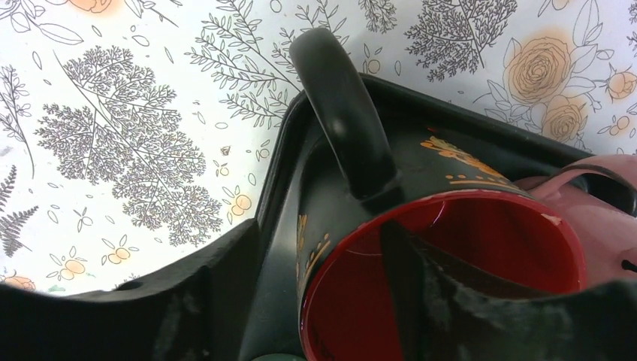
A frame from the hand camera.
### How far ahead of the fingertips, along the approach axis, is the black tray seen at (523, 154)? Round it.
Something like 7 centimeters.

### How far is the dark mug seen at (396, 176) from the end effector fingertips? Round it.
It measures 6 centimeters.

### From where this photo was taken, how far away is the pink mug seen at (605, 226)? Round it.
It's about 16 centimeters away.

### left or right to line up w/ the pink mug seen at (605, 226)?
The answer is right.

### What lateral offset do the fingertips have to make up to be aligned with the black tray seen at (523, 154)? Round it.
Close to 13 centimeters to the right.

